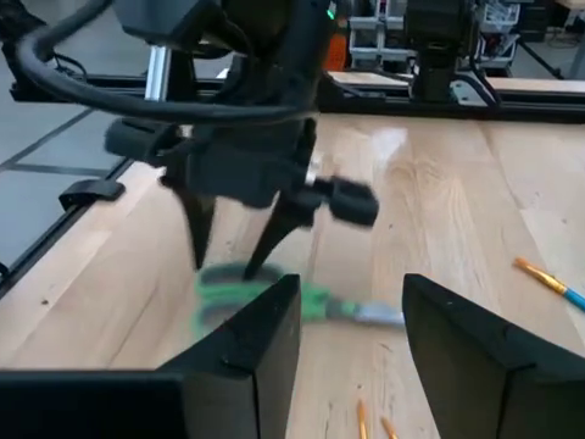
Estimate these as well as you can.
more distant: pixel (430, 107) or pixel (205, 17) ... Pixel (430, 107).
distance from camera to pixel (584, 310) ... 10.7 in.
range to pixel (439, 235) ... 13.6 in.
